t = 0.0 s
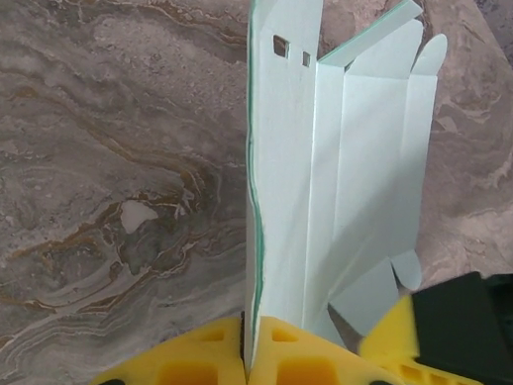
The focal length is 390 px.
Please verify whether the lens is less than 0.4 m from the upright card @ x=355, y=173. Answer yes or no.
Yes

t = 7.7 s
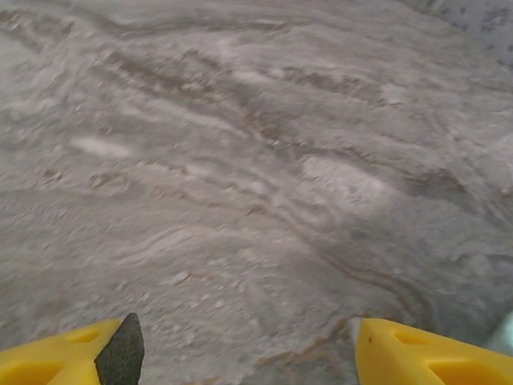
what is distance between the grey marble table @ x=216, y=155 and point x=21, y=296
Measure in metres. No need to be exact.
About 0.14 m

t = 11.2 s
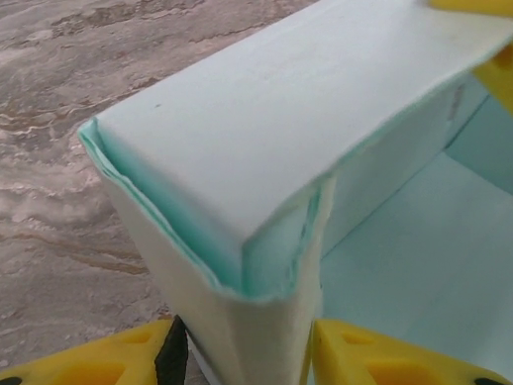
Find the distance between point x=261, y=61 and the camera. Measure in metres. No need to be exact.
About 0.07 m

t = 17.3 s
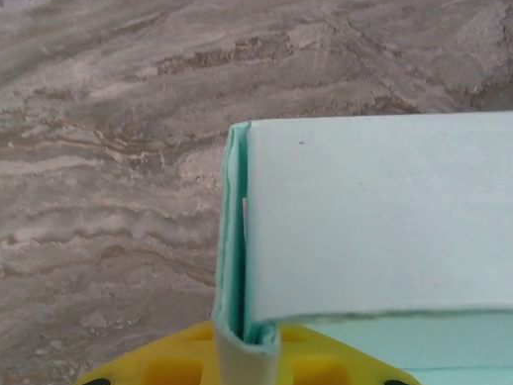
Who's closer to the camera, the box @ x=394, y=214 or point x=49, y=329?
The box @ x=394, y=214

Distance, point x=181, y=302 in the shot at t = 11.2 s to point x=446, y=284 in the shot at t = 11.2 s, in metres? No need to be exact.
About 0.11 m

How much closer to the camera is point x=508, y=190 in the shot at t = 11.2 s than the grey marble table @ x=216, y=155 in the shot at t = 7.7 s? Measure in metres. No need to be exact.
0.08 m

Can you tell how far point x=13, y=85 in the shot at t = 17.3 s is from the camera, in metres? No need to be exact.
About 0.27 m

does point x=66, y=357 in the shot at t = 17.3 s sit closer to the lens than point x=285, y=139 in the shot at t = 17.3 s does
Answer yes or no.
No

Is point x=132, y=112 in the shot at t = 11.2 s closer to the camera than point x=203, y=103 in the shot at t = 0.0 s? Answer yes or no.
Yes

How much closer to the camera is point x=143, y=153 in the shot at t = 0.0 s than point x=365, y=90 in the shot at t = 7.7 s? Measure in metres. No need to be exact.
0.16 m

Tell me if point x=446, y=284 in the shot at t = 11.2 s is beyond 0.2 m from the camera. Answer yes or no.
No

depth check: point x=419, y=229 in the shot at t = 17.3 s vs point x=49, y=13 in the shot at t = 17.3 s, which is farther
Point x=49, y=13 in the shot at t = 17.3 s

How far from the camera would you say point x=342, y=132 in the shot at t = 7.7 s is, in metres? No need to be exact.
About 0.33 m

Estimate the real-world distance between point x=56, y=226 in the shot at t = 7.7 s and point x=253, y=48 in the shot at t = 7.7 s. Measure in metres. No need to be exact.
About 0.25 m

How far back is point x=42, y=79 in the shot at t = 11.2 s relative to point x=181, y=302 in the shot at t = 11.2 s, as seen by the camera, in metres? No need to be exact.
About 0.15 m

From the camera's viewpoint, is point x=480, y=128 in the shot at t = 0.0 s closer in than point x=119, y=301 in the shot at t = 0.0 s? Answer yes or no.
No

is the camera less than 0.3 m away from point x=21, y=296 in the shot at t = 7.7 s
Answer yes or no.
Yes

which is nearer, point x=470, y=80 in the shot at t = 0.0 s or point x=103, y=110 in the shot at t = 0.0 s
Point x=103, y=110 in the shot at t = 0.0 s

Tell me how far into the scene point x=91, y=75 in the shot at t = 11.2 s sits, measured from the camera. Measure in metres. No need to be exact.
About 0.23 m

